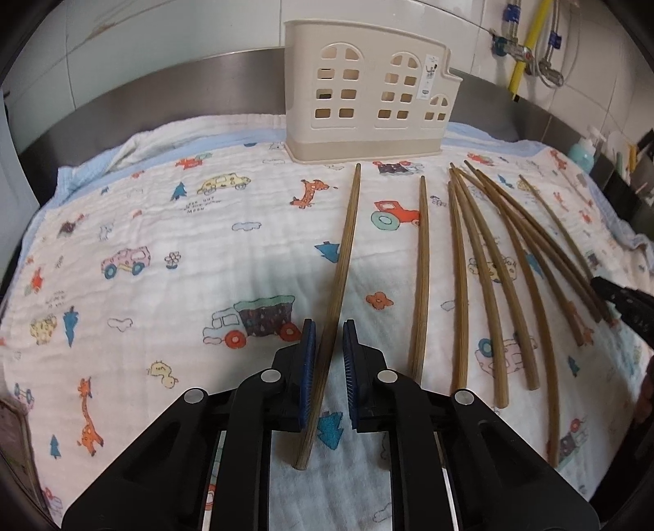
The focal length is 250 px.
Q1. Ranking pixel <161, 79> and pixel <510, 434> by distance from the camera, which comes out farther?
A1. pixel <161, 79>

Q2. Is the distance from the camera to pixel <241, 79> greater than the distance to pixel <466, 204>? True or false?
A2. true

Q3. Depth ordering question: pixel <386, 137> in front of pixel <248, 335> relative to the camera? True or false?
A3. false

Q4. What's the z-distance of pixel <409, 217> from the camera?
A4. ~0.191 metres

